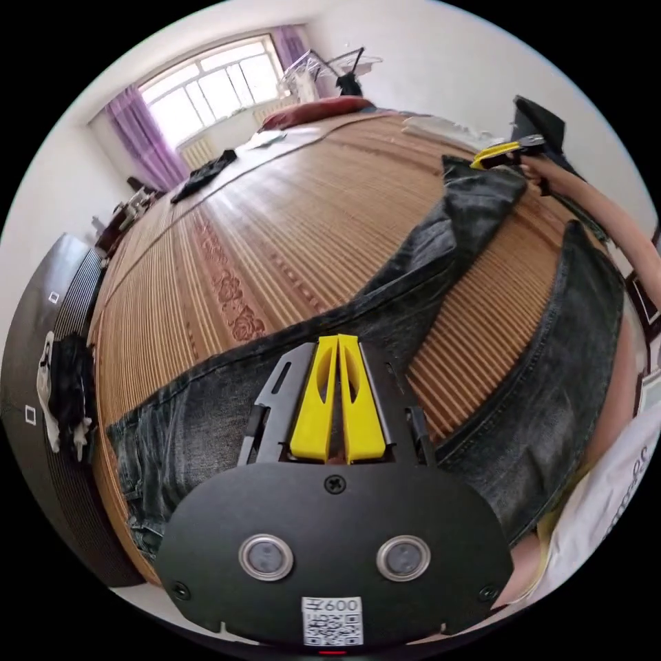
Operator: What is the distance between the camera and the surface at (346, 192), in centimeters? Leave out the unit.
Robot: 32.6
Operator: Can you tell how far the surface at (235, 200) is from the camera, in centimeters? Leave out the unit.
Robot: 41.9
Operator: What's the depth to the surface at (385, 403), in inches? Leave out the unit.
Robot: 3.1
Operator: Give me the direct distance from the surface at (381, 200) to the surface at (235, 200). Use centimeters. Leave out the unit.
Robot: 40.0
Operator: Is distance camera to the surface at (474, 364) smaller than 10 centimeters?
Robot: no
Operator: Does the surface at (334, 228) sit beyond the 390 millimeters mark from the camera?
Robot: no
